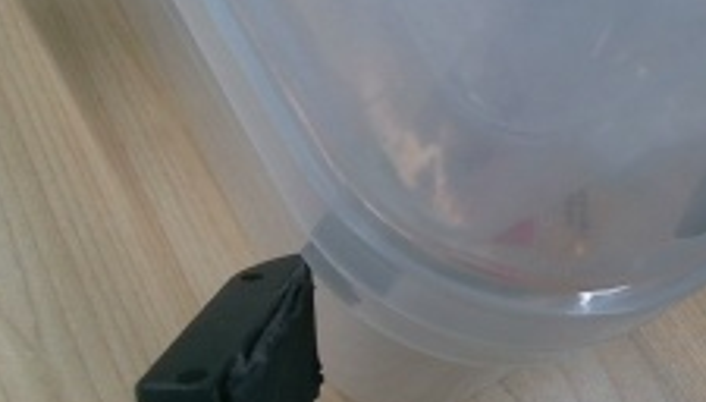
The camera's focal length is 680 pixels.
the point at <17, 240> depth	18.9 centimetres
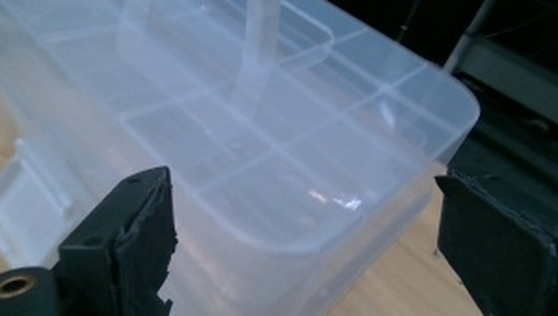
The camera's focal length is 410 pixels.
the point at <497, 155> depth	169.4 centimetres
